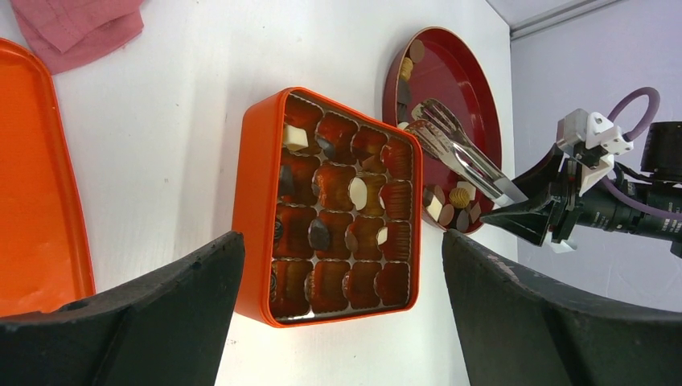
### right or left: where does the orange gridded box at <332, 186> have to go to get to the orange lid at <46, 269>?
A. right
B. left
B.

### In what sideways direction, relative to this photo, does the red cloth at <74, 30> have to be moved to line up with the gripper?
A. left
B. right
B.

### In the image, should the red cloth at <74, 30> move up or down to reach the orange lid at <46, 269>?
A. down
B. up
A.

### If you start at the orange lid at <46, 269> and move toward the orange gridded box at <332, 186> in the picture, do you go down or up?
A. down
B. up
B.

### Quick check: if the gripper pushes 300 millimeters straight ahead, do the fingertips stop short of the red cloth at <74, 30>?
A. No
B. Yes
A.

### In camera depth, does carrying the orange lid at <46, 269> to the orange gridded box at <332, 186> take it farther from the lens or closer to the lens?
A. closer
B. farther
B.

